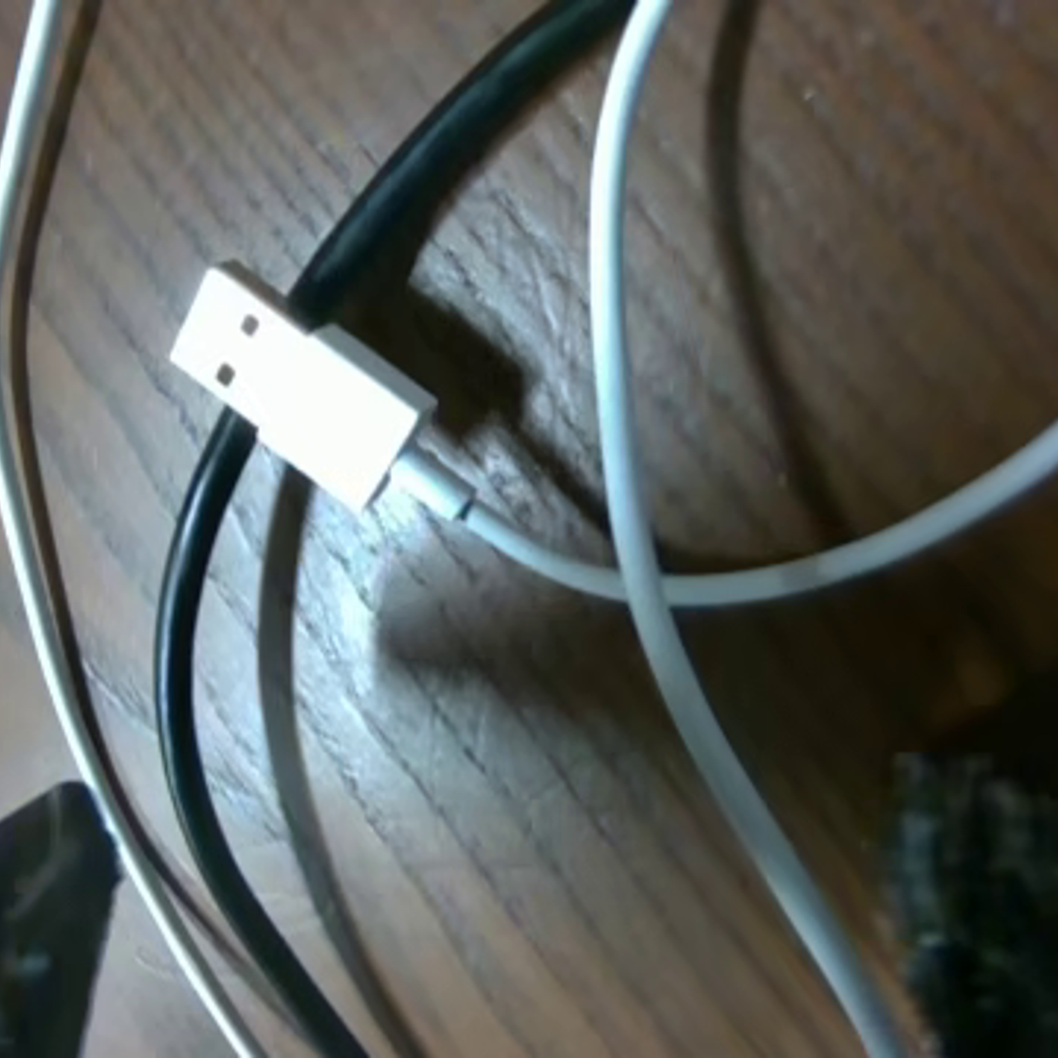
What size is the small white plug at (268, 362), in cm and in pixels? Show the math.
Real size ≈ 2.7 cm
Opposite edges: (191, 306), (398, 456)
Size in the image = √((398 − 191)² + (456 − 306)²) = 256 px
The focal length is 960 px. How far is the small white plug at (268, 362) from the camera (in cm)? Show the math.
Depth = focal length × real size ÷ size in the image = 960 × 2.7 ÷ 256 = 10.1 cm
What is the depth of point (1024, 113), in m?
0.078
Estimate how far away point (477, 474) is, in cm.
10.5
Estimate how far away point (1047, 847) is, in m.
0.073
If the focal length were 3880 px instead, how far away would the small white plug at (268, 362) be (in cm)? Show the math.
Depth = focal length × real size ÷ size in the image = 3880 × 2.7 ÷ 256 = 40.9 cm
